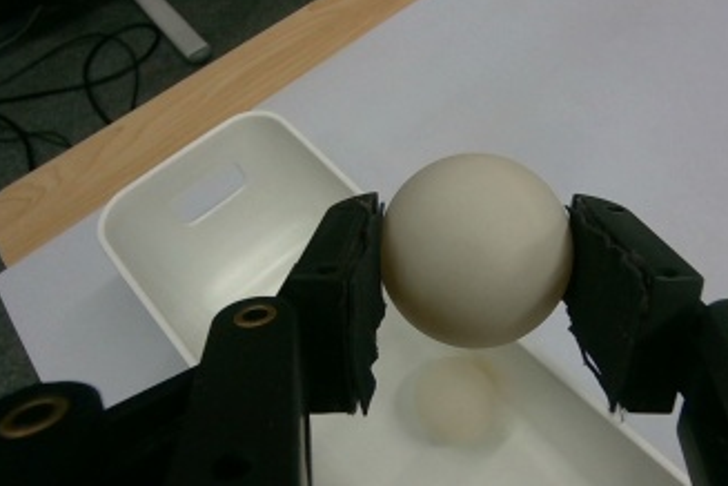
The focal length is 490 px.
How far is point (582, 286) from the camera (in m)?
0.093
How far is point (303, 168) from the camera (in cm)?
25.7
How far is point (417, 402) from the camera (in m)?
0.251
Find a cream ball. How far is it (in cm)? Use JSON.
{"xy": [475, 250], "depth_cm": 9.0}
